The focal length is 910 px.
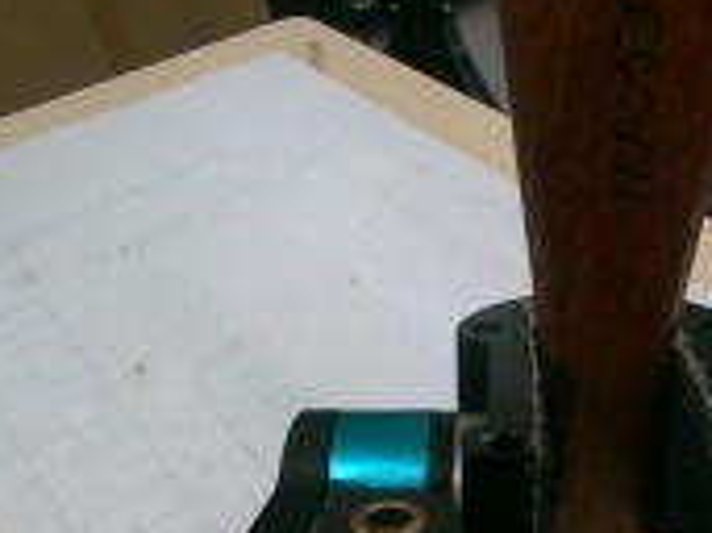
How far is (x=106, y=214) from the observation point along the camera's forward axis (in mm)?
611

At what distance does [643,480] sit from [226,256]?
0.465 meters

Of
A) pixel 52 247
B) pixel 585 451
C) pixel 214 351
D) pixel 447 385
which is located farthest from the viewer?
pixel 52 247

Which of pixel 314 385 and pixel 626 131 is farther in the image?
pixel 314 385

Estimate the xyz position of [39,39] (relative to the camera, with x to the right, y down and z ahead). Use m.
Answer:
(-0.623, -0.451, 1.987)

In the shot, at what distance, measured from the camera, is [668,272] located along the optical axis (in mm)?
81

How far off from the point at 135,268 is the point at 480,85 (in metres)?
1.164

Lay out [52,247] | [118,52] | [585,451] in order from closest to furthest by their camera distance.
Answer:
[585,451], [52,247], [118,52]

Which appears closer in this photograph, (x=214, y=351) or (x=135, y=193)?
(x=214, y=351)

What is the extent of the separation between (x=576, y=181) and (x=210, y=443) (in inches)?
14.35

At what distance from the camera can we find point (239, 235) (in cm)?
56.3

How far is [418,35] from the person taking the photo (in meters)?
1.607

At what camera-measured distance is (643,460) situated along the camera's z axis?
3.59 inches

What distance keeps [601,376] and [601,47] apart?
0.034 m

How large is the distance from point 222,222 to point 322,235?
69 mm

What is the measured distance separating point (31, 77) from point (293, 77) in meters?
1.429

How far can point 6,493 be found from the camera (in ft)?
1.376

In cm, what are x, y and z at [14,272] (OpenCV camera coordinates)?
(-19.7, 0.5, 57.0)

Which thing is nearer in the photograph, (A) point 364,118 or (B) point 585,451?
(B) point 585,451

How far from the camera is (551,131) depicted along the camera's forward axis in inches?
2.95

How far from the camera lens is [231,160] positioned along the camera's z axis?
25.36 inches

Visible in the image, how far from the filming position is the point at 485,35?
7.775 feet

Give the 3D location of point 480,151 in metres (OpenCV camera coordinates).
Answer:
(0.086, -0.077, 0.618)
